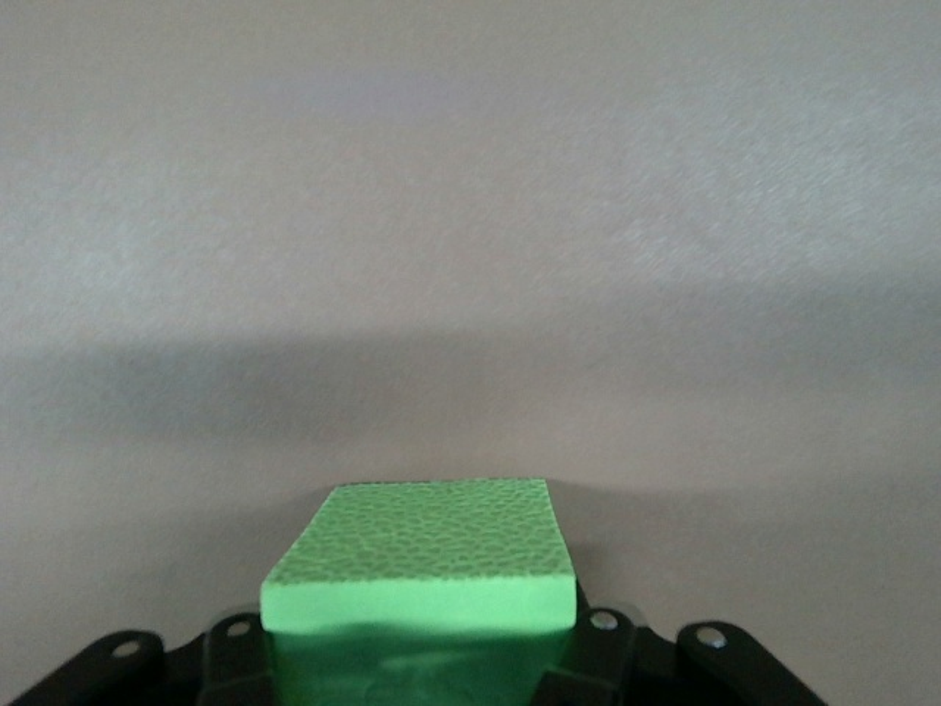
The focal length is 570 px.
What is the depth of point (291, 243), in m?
0.159
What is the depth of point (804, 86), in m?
0.148
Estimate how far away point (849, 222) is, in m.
0.151
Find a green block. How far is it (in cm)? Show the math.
Position in the image: (443, 558)
Edge pixels: (283, 558), (569, 558)
Apparent size = 569 - 283 = 286 px
Physical size ≈ 5.8 cm
Distance = focal length · physical size / apparent size = 570 · 5.8 / 286 = 11.6 cm
